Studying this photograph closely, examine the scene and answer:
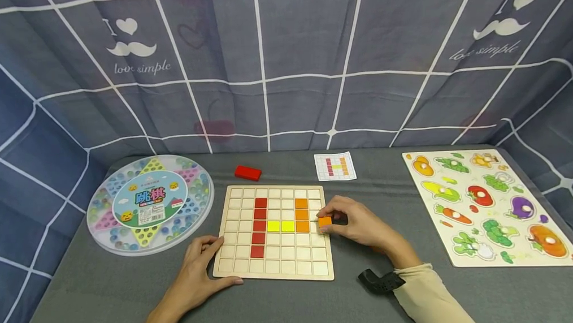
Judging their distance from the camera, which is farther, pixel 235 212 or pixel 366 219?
pixel 235 212

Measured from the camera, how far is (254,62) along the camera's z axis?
478 millimetres

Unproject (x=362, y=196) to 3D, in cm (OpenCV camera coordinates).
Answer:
(17.0, 8.7, 60.3)

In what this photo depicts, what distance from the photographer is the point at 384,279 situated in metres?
0.441

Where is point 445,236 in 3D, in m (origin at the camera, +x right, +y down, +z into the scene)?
(0.306, 0.161, 0.533)

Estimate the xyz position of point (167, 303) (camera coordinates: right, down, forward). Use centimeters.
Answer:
(-18.7, 25.0, 39.2)

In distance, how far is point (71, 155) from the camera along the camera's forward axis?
55.1 cm

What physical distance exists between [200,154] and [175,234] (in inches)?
10.15

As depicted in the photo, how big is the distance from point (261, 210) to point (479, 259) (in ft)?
1.358

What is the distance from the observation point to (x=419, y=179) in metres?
0.622

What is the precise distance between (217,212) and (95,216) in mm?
274

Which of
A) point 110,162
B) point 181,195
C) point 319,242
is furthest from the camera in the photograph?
point 110,162

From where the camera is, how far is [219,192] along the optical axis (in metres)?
0.593

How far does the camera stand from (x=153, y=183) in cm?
59.3

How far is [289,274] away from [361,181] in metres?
0.290

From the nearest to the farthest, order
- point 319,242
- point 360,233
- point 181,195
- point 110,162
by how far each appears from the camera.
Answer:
point 360,233 < point 319,242 < point 181,195 < point 110,162

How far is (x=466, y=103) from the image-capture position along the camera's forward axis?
594 millimetres

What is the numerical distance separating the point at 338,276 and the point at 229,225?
0.236 meters

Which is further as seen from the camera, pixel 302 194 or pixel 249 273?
pixel 302 194

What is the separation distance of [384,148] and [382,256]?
31.7cm

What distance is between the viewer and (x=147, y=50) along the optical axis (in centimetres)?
44.6

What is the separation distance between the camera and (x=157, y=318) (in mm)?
378

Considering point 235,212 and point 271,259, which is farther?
point 235,212
